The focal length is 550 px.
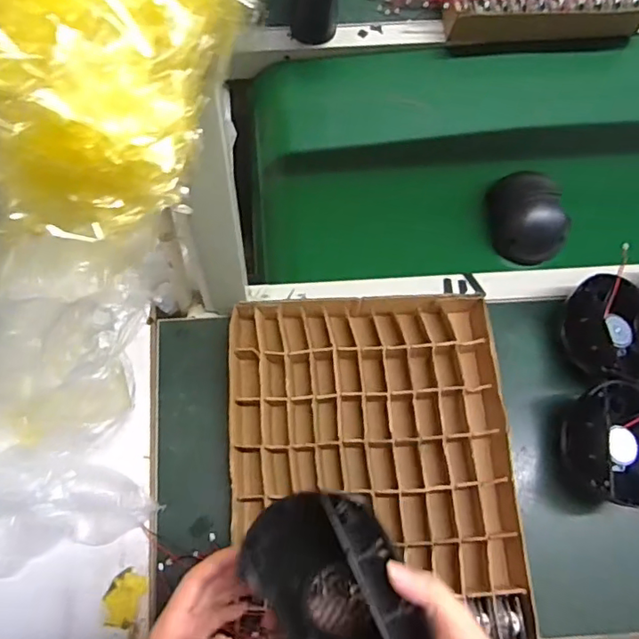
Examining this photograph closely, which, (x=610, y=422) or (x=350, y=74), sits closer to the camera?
(x=610, y=422)

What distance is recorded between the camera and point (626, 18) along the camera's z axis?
0.913 meters

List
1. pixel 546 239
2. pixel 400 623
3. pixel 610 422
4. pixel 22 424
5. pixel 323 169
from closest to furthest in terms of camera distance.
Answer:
pixel 400 623 < pixel 22 424 < pixel 610 422 < pixel 546 239 < pixel 323 169

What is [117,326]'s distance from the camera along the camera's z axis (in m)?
0.467

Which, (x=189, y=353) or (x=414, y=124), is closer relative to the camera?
(x=189, y=353)

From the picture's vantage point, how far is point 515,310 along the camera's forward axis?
0.744m

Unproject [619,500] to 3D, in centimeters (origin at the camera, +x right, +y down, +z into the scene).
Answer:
(32.3, 19.7, 62.1)

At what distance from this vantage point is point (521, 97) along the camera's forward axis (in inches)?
36.95

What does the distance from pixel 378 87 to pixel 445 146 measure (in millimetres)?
150

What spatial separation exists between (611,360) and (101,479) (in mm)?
592

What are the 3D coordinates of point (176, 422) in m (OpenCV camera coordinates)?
(-0.177, 0.127, 0.667)

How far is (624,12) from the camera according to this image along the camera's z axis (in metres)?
0.898

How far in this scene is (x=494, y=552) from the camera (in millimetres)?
599

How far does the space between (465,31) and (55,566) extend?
3.077 feet

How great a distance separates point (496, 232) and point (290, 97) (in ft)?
1.295

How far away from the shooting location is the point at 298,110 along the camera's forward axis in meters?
0.899

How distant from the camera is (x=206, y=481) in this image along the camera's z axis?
64.7cm

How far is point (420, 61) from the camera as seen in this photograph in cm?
91.8

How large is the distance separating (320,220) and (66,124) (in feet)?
2.342

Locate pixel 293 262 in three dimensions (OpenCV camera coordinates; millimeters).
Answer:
(-44, -91, 890)

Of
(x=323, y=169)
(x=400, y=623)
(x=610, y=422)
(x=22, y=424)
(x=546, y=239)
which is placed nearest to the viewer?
(x=400, y=623)

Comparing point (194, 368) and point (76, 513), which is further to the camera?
point (194, 368)

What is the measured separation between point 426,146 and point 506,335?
1.029 feet
